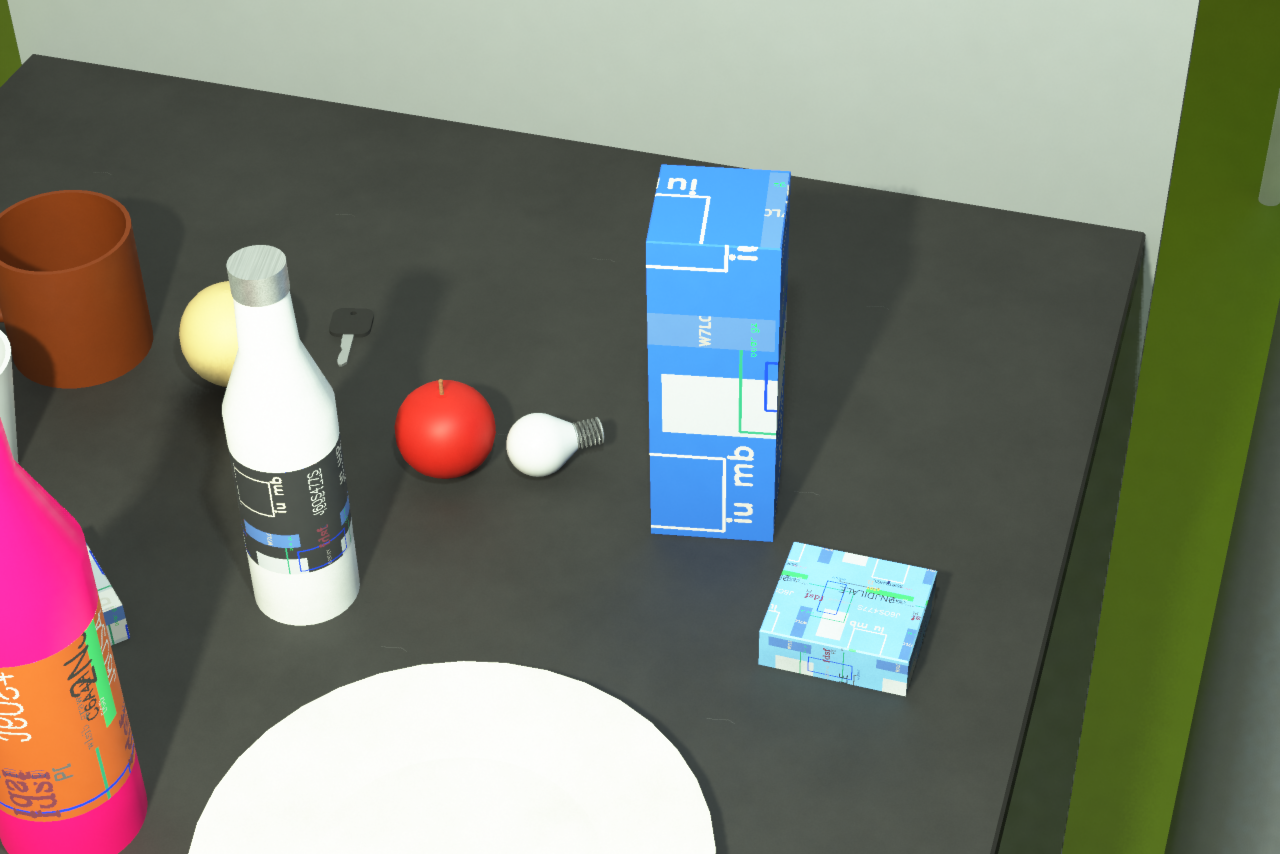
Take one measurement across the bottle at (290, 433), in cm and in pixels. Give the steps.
Physical span ≈ 5.9 cm
Edge pixels: (227, 442), (338, 427)
Span in pixels = √((338 - 227)² + (442 - 427)²) = 112 px
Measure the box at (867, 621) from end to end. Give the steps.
Physical span ≈ 8.6 cm
Edge pixels: (771, 601), (924, 634)
Span in pixels = √((924 - 771)² + (634 - 601)²) = 157 px
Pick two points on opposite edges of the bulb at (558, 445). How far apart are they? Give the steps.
Physical span ≈ 5.6 cm
Edge pixels: (506, 445), (596, 445)
Span in pixels = 596 - 506 = 90 px
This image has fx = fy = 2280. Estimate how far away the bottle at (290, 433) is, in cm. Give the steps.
Depth = focal length · physical span / span in pixels = 2280 · 5.9 / 112 = 120.1 cm
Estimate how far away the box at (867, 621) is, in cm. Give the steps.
Depth = focal length · physical span / span in pixels = 2280 · 8.6 / 157 = 124.9 cm
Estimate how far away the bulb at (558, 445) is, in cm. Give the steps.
Depth = focal length · physical span / span in pixels = 2280 · 5.6 / 90 = 141.9 cm
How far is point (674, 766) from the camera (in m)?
1.18
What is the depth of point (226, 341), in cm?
139.9
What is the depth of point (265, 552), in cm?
125.1
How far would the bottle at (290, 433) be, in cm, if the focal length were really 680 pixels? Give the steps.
Depth = focal length · physical span / span in pixels = 680 · 5.9 / 112 = 35.8 cm
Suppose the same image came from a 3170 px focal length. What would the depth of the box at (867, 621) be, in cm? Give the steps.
Depth = focal length · physical span / span in pixels = 3170 · 8.6 / 157 = 173.6 cm
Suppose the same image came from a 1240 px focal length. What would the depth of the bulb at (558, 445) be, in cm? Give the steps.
Depth = focal length · physical span / span in pixels = 1240 · 5.6 / 90 = 77.2 cm
